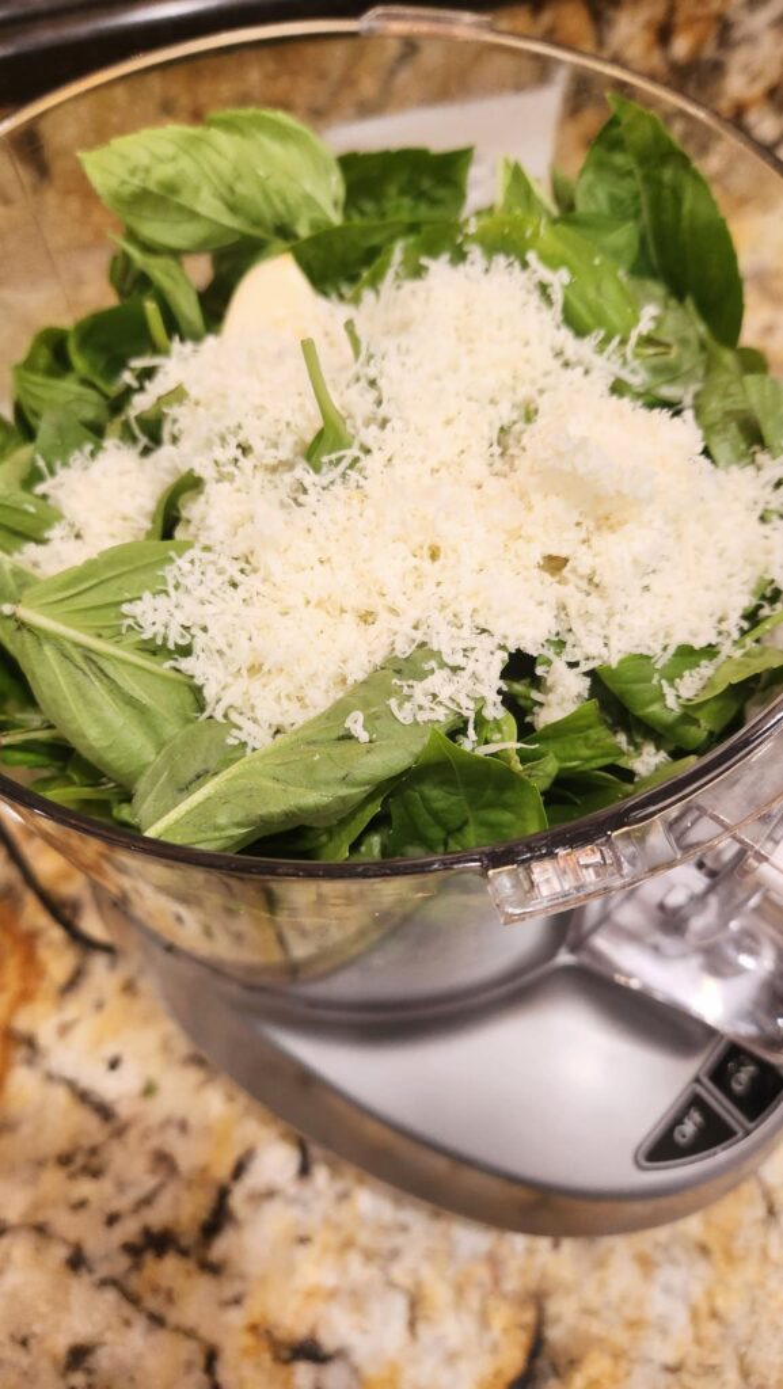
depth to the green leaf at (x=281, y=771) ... 38.0 cm
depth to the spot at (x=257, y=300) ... 45.5 cm
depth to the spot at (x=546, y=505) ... 40.5 cm
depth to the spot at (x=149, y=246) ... 47.7 cm
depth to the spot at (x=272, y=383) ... 42.6 cm
